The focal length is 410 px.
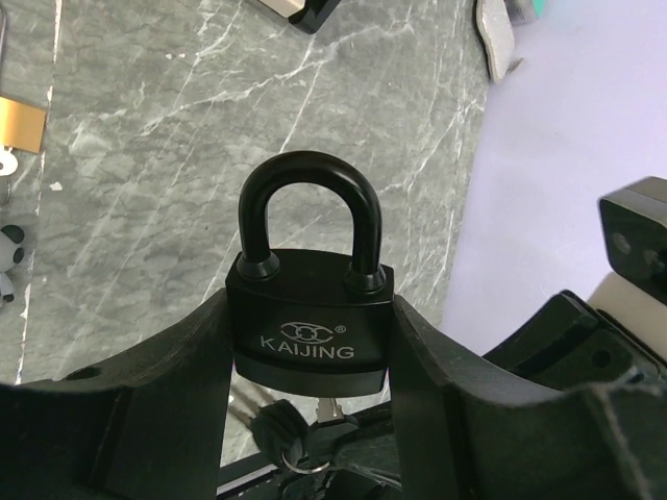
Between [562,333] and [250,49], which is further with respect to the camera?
[250,49]

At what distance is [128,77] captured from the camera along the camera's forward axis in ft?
0.914

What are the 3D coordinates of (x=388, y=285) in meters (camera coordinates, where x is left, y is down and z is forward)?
(-0.018, 0.011, 0.129)

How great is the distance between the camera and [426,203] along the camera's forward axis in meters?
0.600

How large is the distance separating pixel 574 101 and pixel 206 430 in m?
0.725

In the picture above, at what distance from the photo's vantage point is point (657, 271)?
160mm

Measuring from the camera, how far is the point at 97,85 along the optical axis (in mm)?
266

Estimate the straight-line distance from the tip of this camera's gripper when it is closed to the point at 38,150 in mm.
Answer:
208

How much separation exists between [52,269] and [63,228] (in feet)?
0.091

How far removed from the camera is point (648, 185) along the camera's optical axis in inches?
6.40

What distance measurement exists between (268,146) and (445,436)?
1.116 feet

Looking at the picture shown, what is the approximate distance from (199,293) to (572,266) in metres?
0.554

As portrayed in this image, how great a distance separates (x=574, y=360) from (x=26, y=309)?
31.0 cm

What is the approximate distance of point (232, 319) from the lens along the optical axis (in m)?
0.130

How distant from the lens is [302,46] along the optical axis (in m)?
0.381

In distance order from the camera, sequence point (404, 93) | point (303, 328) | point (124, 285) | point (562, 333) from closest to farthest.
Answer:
1. point (303, 328)
2. point (562, 333)
3. point (124, 285)
4. point (404, 93)

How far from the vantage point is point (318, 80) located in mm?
403

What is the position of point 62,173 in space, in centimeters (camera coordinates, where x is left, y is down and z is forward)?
(17.5, -5.1, 26.1)

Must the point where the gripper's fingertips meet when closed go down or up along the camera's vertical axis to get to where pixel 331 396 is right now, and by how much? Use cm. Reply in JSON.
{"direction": "down", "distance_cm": 3.2}

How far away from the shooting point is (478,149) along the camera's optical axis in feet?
2.271

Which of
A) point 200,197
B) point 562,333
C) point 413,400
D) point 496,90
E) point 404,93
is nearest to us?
point 413,400

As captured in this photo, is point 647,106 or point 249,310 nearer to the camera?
point 249,310

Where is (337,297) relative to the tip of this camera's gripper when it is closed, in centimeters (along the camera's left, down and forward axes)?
(-0.7, -0.4, -2.6)

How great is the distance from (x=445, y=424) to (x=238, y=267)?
81 mm

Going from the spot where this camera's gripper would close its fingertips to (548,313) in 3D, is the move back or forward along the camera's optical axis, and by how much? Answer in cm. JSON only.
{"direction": "forward", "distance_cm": 2.9}

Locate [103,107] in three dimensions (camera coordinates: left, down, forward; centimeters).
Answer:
(15.3, -9.7, 27.1)

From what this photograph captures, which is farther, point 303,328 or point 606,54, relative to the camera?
point 606,54
